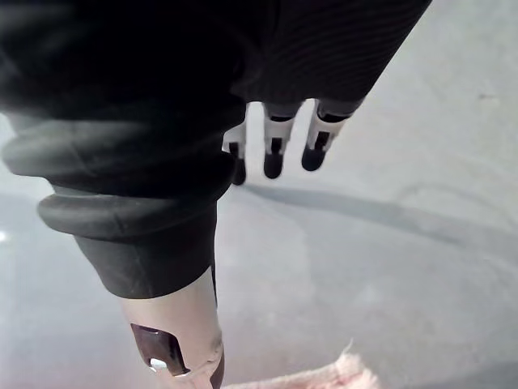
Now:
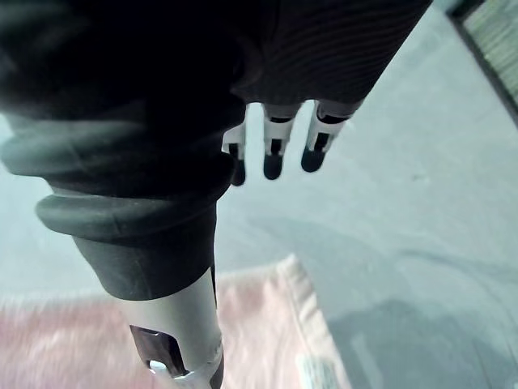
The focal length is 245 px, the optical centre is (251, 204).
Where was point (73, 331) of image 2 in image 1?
hidden
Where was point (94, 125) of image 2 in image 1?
on the gripper
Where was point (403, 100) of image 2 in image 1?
[476, 11]
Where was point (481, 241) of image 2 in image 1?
out of view
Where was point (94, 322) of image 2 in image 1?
hidden
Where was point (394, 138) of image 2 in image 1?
[462, 56]
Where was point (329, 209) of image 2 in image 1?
[377, 133]
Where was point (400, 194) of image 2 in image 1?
[460, 123]
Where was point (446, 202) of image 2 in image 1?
[510, 137]
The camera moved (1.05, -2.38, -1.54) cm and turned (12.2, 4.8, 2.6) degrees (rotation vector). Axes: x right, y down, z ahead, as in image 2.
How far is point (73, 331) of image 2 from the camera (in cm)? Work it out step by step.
In image 1: hidden, so can't triangulate
Depth by eye: about 14.2 cm
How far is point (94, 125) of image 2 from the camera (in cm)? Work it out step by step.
In image 1: it moves with the camera, so can't triangulate
Depth by eye: about 4.5 cm
